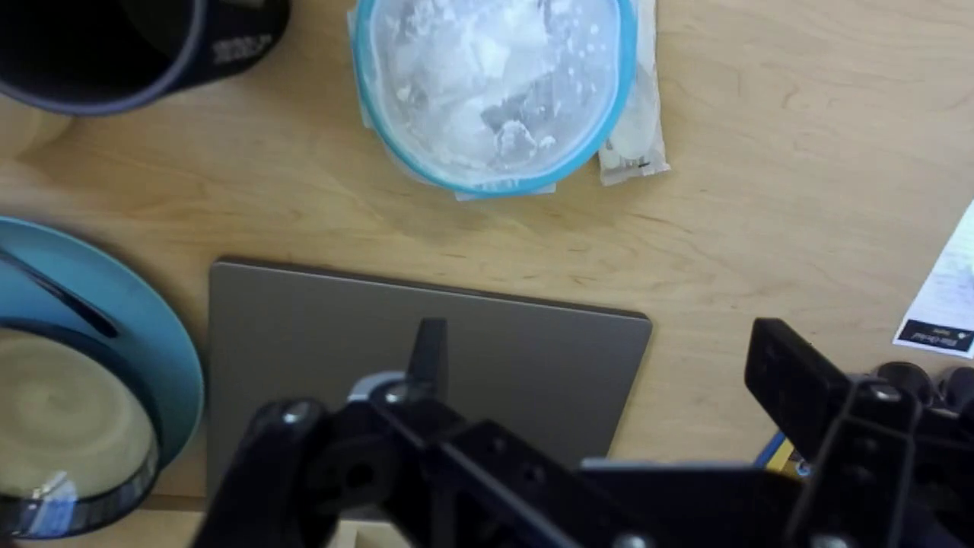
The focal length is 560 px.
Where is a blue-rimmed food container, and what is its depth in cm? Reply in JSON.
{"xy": [495, 91], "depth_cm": 32.6}
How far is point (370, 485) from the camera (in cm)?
11.6
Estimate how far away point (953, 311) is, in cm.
52.6
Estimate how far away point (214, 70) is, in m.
0.267
